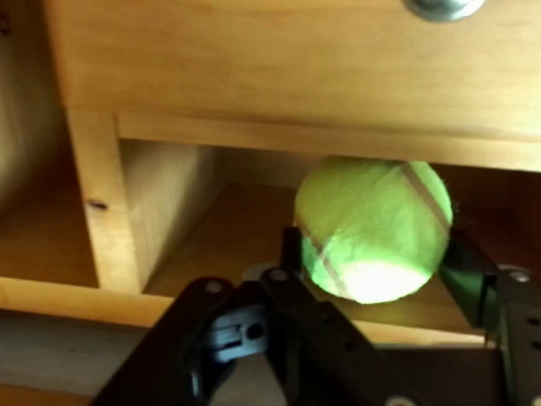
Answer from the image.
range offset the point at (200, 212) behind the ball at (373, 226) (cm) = 10
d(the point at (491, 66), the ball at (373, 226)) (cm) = 6
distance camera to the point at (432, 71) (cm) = 12
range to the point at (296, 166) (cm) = 29
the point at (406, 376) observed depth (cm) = 8
